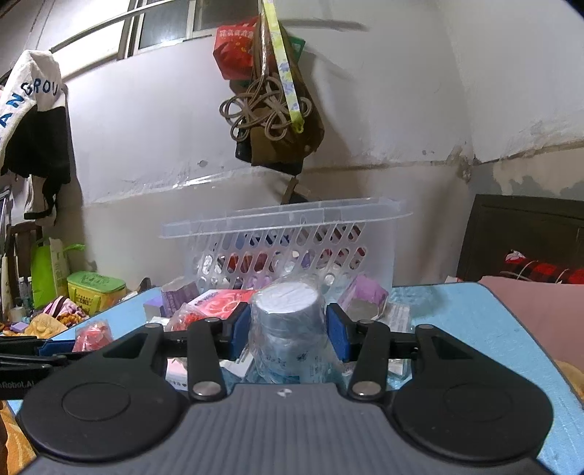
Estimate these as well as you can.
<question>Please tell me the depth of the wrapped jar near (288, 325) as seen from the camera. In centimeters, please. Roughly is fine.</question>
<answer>12 cm, roughly.</answer>
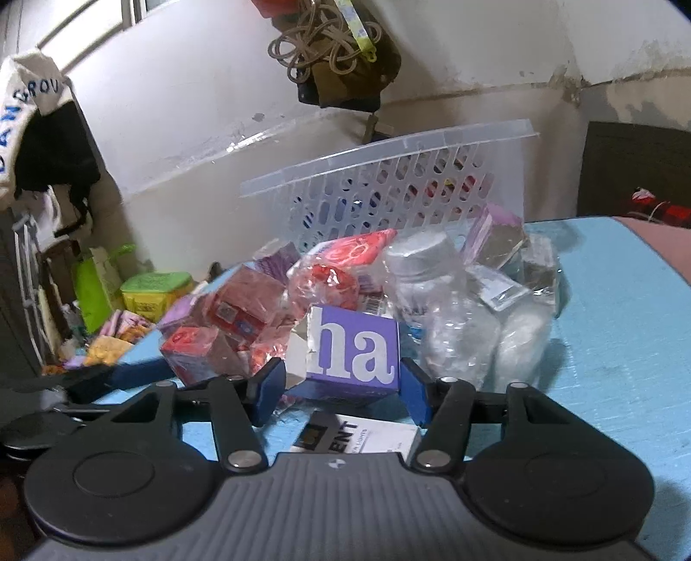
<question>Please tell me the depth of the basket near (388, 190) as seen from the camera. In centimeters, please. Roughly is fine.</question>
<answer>26 cm, roughly.</answer>
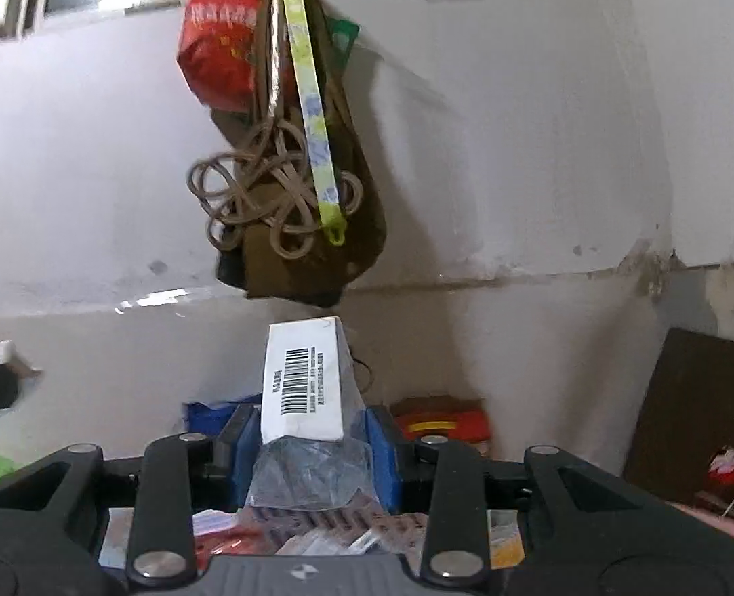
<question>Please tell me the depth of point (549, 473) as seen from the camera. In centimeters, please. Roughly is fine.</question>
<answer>8 cm, roughly.</answer>
